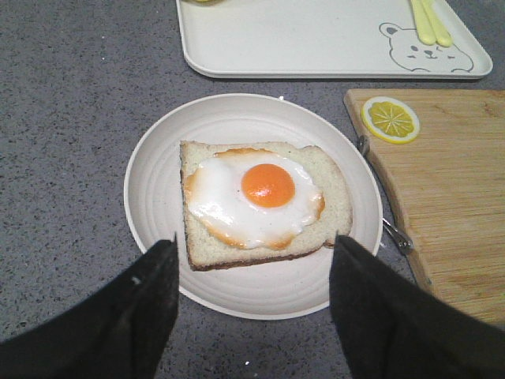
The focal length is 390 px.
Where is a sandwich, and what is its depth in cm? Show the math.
Position in the image: (260, 198)
Edges: (183, 206), (350, 196)
Apparent span = √((350 − 183)² + (206 − 196)²) = 167 px
Physical span ≈ 13.5 cm
Depth = focal length × physical span ÷ apparent span = 390 × 13.5 ÷ 167 = 31.5 cm
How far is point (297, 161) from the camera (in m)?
0.323
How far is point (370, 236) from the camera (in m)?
0.299
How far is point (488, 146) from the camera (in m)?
0.388
